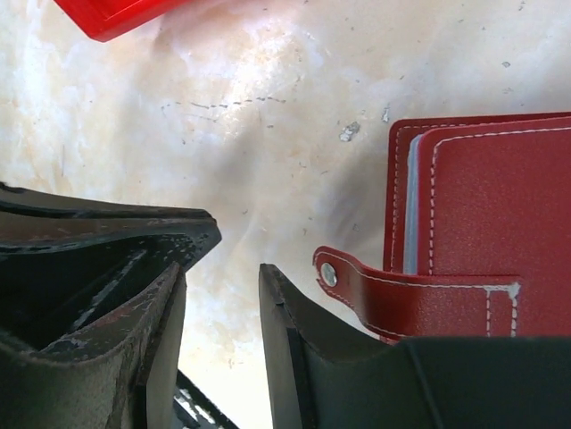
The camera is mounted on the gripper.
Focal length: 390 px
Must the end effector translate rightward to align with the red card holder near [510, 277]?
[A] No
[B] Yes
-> [B] Yes
